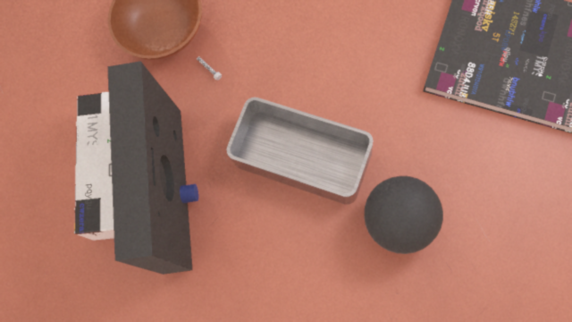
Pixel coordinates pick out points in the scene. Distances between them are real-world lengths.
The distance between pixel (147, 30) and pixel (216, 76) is 95 millimetres.
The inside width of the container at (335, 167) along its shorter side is 57 millimetres.
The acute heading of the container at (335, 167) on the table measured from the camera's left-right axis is 20 deg.
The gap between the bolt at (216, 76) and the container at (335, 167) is 51 millimetres.
